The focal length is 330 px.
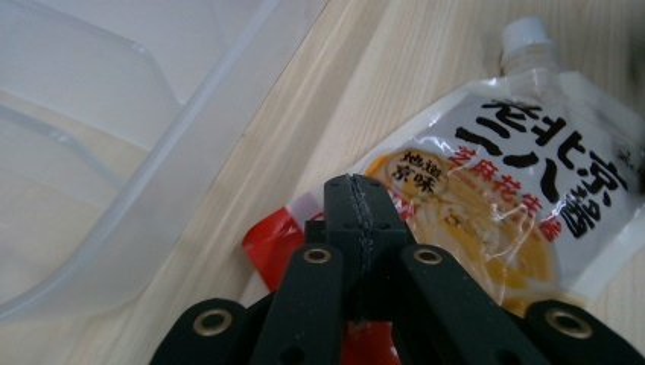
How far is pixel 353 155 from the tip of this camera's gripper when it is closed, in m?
0.03

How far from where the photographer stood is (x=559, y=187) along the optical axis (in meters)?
0.12

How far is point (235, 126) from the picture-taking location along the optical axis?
5.05 inches

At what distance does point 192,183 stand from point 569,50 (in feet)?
0.65

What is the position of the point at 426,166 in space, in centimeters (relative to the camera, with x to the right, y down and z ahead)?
(3.8, -0.6, 12.0)

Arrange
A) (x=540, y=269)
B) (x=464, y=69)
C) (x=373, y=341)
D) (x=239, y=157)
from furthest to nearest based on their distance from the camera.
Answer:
(x=464, y=69), (x=239, y=157), (x=540, y=269), (x=373, y=341)

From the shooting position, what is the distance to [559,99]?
0.14 m

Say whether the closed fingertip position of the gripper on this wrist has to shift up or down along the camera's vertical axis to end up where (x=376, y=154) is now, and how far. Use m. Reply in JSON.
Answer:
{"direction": "up", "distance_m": 0.019}

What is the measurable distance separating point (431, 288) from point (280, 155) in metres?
0.09

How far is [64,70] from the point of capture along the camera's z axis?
5.70 inches

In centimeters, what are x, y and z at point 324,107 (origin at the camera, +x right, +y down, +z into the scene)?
(0.1, -3.4, 14.7)

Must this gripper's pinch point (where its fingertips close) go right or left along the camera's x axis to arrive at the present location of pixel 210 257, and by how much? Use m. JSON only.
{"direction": "left", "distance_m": 0.049}

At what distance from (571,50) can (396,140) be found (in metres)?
0.12

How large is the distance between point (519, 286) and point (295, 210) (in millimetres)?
76

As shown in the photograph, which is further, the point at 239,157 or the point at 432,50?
the point at 432,50

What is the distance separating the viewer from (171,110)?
13.9 cm

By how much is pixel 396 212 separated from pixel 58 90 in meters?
0.15

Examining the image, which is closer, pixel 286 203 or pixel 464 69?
pixel 286 203

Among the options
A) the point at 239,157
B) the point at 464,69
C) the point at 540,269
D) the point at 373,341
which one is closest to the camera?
the point at 373,341

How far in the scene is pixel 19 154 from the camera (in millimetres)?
126

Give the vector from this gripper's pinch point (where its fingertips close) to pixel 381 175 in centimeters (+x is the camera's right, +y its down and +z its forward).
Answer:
(1.2, -1.0, 0.9)

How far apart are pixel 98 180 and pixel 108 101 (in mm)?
38

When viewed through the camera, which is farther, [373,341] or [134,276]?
[134,276]

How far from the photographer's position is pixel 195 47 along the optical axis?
0.511ft

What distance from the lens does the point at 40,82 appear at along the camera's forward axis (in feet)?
0.46

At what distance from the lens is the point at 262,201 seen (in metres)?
0.13

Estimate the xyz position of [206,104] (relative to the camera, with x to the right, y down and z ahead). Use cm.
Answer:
(-3.6, -2.4, 10.1)
